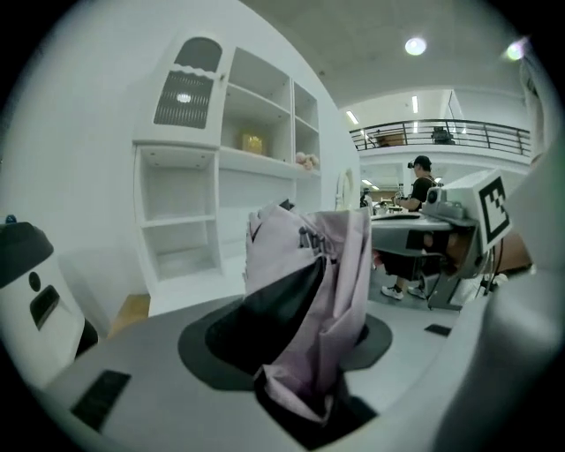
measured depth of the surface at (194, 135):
33.7 cm
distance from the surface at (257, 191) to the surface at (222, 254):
47.5 cm
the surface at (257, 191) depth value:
81.3 cm
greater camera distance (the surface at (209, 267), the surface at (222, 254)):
The surface at (209, 267)
